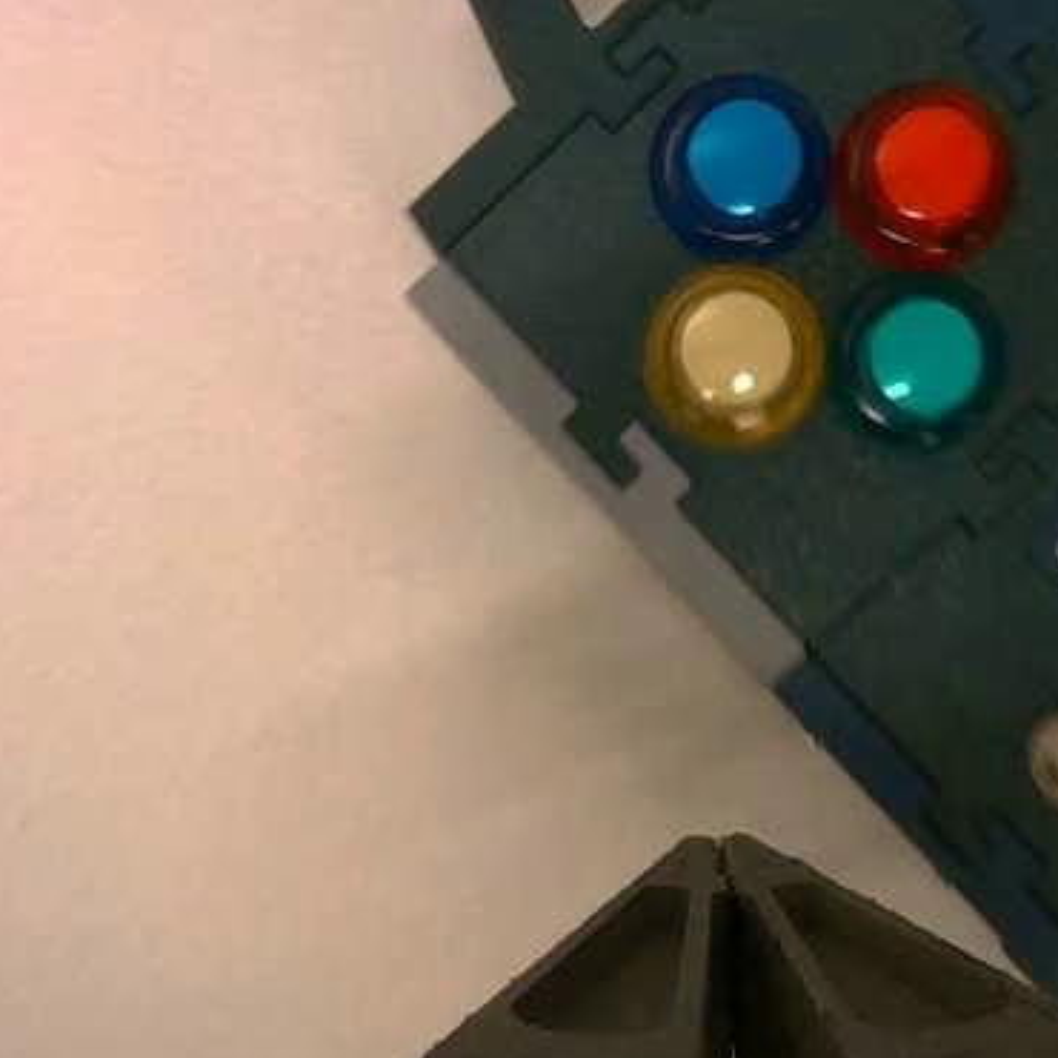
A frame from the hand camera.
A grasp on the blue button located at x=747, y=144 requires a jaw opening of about 0.020 m.
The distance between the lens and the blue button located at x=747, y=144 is 0.213 m.
